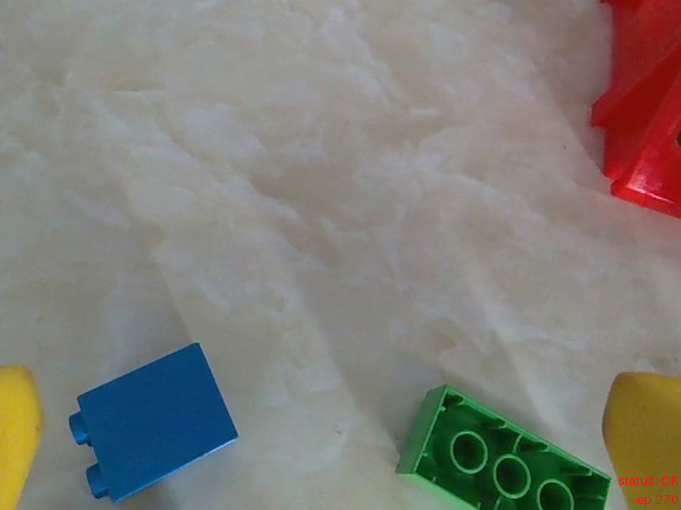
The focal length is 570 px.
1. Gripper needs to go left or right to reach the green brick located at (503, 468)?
Right.
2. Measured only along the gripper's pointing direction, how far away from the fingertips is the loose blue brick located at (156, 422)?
Around 2.0 inches.
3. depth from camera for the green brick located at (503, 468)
Around 7.5 inches.
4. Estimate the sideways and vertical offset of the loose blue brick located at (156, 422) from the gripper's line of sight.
1.9 inches left; 2.4 inches down.
